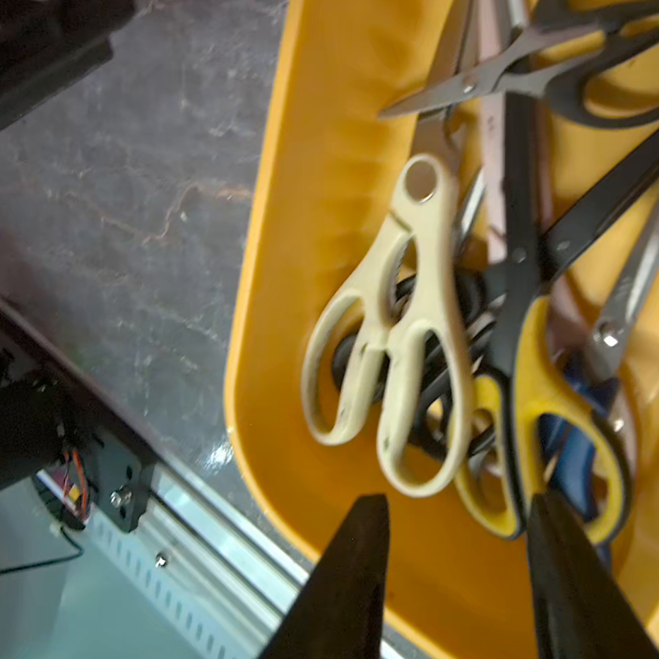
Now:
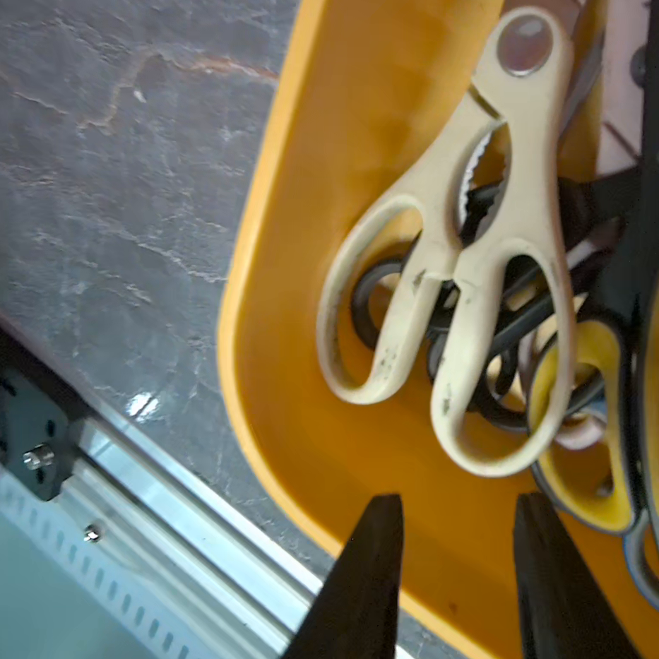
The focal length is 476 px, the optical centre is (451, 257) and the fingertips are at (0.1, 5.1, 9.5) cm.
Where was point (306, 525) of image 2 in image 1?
[294, 540]
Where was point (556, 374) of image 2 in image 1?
[456, 417]
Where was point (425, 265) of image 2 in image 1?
[367, 340]
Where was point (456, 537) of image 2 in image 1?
[400, 546]
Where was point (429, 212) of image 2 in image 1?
[368, 300]
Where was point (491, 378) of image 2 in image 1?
[434, 421]
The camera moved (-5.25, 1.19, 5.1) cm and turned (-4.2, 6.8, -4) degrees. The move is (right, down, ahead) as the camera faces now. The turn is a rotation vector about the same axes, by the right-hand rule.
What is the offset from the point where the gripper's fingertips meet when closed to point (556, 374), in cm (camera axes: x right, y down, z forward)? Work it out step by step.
Same point in image 1: (456, 417)
Lens distortion: small
Without the rotation = (456, 417) rotated by (4.2, -6.8, 4) degrees = (390, 378)
Shift in x = 390 - 556 = -166 px
Pixels from centre = 390 - 451 = -61 px
Depth = (focal length * move right - pixels from centre * move ahead) / shift = (476 * (-5.25) - (-61) * 5.1) / (-166) = (-2499 - (-311.1)) / (-166) = -2187.9 / (-166) = 13.2 cm
Right of the camera: about 2.9 cm
Down from the camera: about 3.0 cm
From the fingertips = (right, down, depth) - fingertips = (2.9, 3.0, 13.2) - (0.1, 5.1, 9.5) = (2.8, -2.1, 3.7) cm
Would closing now pinch that exact spot? no
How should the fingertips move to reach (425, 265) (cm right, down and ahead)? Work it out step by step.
Same point in image 1: (367, 340)
Lens distortion: small
Without the rotation = (367, 340) rotated by (4.2, -6.8, 4) degrees = (304, 298)
Shift in x = 304 - 425 = -121 px
Pixels from centre = 304 - 451 = -147 px
Depth = (focal length * move right - pixels from centre * move ahead) / shift = (476 * (-5.25) - (-147) * 5.1) / (-121) = (-2499 - (-749.7)) / (-121) = -1749.3 / (-121) = 14.5 cm
Right of the camera = (x - centre x) * depth / focal length = (425 - 451) * 14.5 / 476 = -0.8 cm
Down from the camera = (y - centre y) * depth / focal length = (265 - 257) * 14.5 / 476 = 0.2 cm
From the fingertips = (right, down, depth) - fingertips = (-0.8, 0.2, 14.5) - (0.1, 5.1, 9.5) = (-0.9, -4.9, 5.0) cm
Would closing now pinch that exact spot? no
